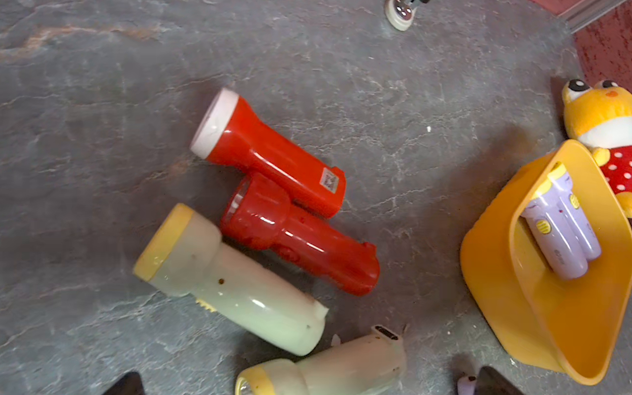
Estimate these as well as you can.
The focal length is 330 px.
Prompt: Please tell me the depth of the all-red flashlight at (301, 238) as seen from the camera. Answer in cm. No need to be exact. Digits only.
Response: 23

Prompt: Compared with pixel (542, 146), is pixel (548, 158) farther from the camera?
Response: No.

Prompt: is pixel (250, 314) further away than 40cm from cam
Response: No.

Prompt: Tell me the distance from the viewpoint to pixel (536, 362). Answer in cm. No need to be exact. Digits only.
Response: 32

Prompt: how much deeper in the frame is pixel (180, 64) than pixel (152, 350)
Answer in cm. No need to be exact. Digits only.
Response: 5

Prompt: How far does the camera sit from pixel (467, 144), in cm? No need to be exact. Digits only.
Response: 41

Prompt: So how far is the all-red flashlight at (301, 238) from pixel (152, 350), in cm? No need to be exact. Digits only.
Response: 11

